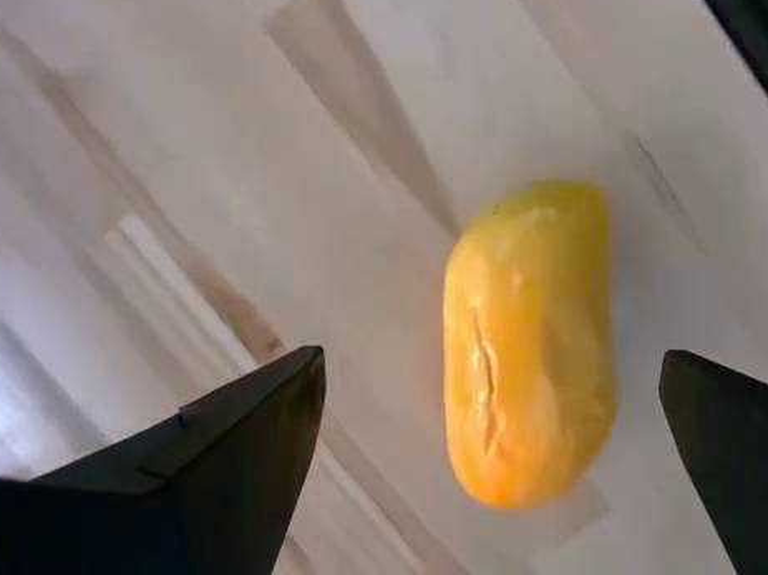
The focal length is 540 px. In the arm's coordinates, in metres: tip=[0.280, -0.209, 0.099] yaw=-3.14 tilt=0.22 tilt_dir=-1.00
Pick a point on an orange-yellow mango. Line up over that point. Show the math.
Orange-yellow mango: pixel (528, 363)
Where the gripper would land: (512, 315)
Offset right in the image ≈ 0.005 m
Offset up in the image ≈ -0.015 m
Image right, in the arm's axes = (cos(yaw), sin(yaw)) = (cos(-3.14), sin(-3.14)) = (-1.000, -0.002)
Image up, in the arm's axes = (-sin(yaw), cos(yaw)) = (0.002, -1.000)
Move = offset right × image right + offset up × image up = 0.005 × (-1.000, -0.002) + (-0.015) × (0.002, -1.000) = (-0.005, 0.015) m
New position = tip + move = (0.280, -0.209) + (-0.005, 0.015) = (0.275, -0.194) m
Length of the move = √((-0.005)² + 0.015²) = 0.016 m
Already lined up (within 0.02 m)? 0.016 < 0.02, so yes
